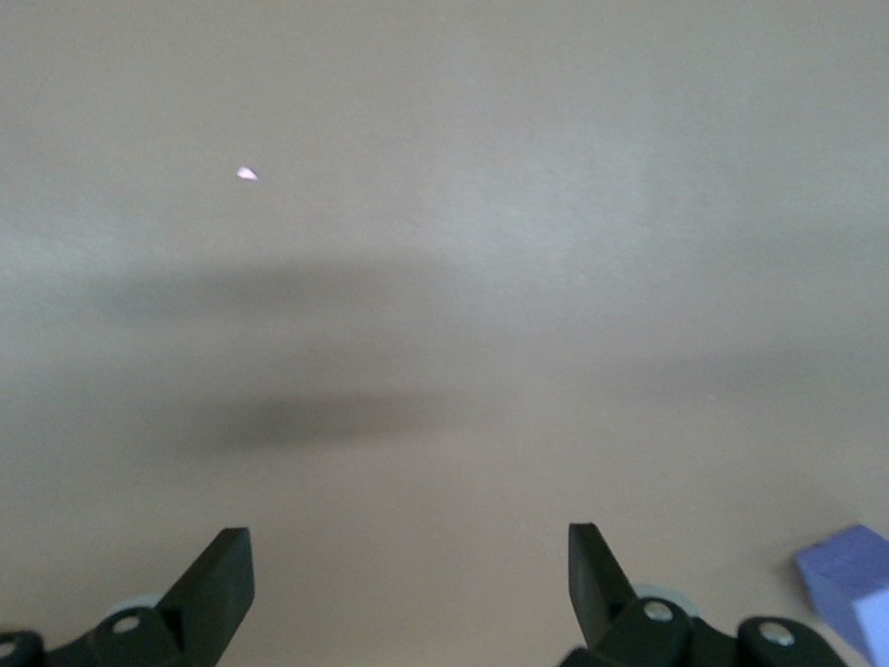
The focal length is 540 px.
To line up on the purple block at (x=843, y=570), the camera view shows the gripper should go down.
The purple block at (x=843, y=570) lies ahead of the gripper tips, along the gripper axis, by 20 centimetres.
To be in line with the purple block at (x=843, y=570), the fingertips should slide 30 centimetres to the right.
